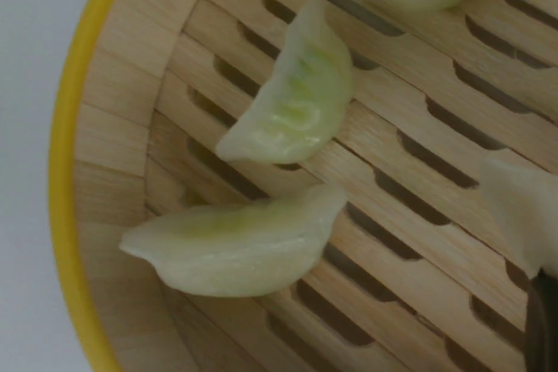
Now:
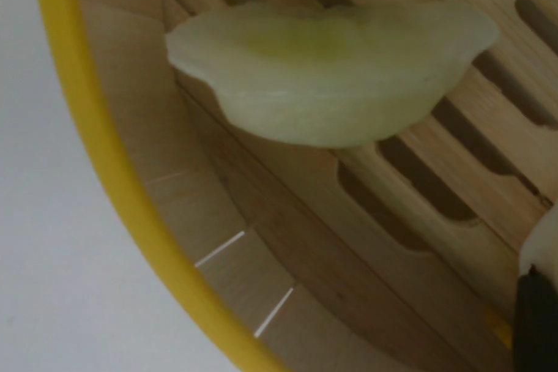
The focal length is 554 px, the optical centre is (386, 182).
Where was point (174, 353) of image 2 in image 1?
out of view
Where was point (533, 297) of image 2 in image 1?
on the gripper
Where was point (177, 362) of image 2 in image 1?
out of view
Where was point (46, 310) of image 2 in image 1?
out of view
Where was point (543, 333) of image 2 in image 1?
on the gripper
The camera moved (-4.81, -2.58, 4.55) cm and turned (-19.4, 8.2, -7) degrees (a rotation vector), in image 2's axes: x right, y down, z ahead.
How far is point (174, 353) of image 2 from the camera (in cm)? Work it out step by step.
Match in image 1: out of view, so can't triangulate
Depth by eye ~ 16.9 cm
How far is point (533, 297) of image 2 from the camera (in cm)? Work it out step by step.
Match in image 1: it moves with the camera, so can't triangulate
Depth by eye ~ 10.1 cm
